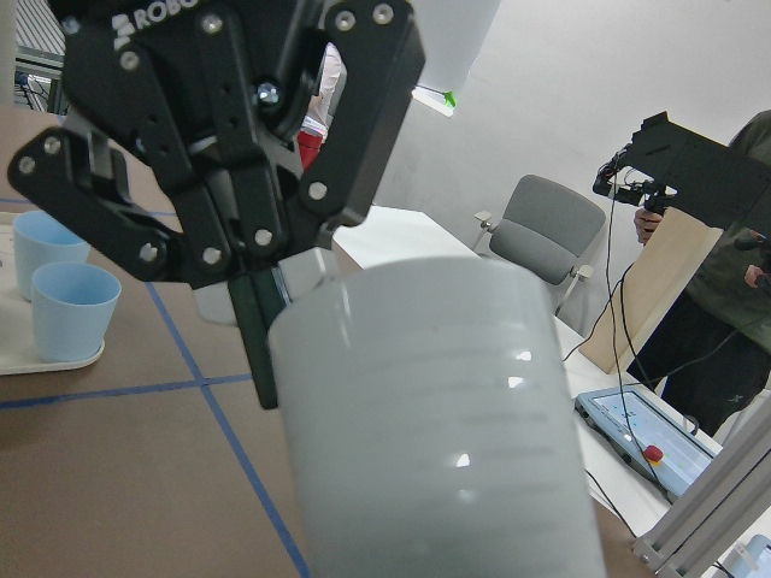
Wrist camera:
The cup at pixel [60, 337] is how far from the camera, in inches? 20.7 in
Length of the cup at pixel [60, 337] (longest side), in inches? 3.8 in
